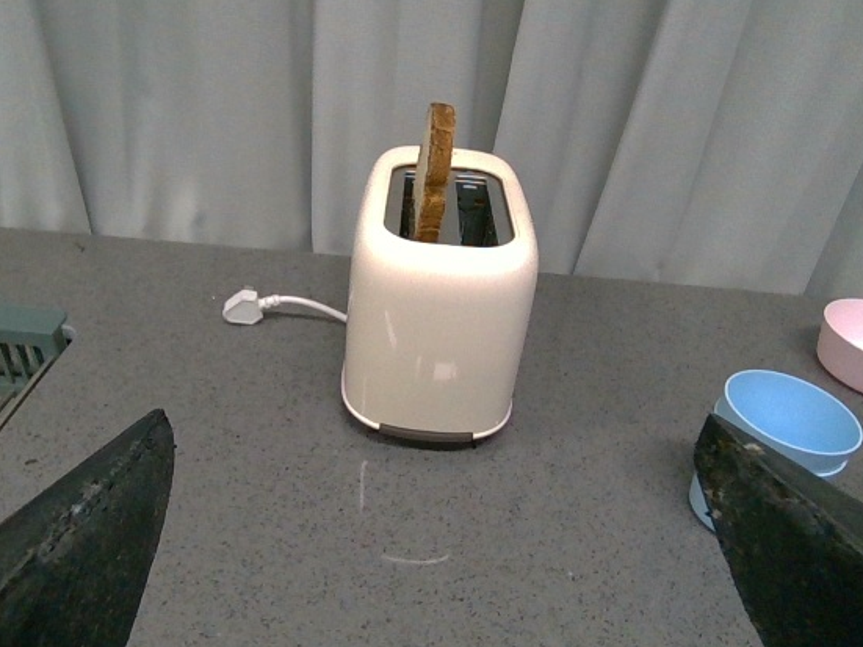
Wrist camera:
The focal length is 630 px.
From the wrist camera, does the cup at (777, 408) show up left or right of the gripper?
Right.
How much further along its pointing direction must the tool tip go to reach the level of the cup at (777, 408)? A rough figure will do.
Around 26 centimeters.
